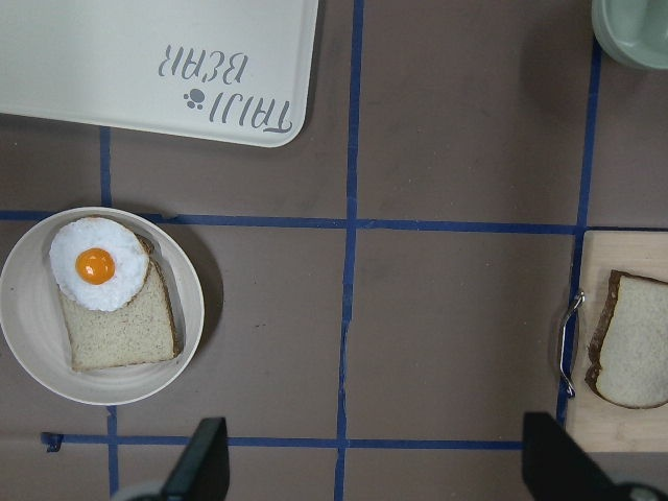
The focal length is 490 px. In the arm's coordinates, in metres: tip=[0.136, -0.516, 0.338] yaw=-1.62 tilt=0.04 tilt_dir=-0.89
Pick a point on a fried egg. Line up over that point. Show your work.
Fried egg: pixel (98, 258)
Going straight down, the gripper lands at: (338, 279)
Gap right in the picture ≈ -0.229 m
Gap up in the picture ≈ 0.033 m
Picture right, in the arm's axes = (cos(yaw), sin(yaw)) = (cos(-1.62), sin(-1.62)) = (-0.049, -0.999)
Picture up, in the arm's axes = (-sin(yaw), cos(yaw)) = (0.999, -0.049)
Move = gap right × picture right + gap up × picture up = -0.229 × (-0.049, -0.999) + 0.033 × (0.999, -0.049) = (0.044, 0.227) m
Goal = tip + move = (0.136, -0.516) + (0.044, 0.227) = (0.180, -0.289) m
Distance to move = √(0.044² + 0.227²) = 0.231 m
Lined up already (within 0.02 m)? 0.231 ≥ 0.02, so no
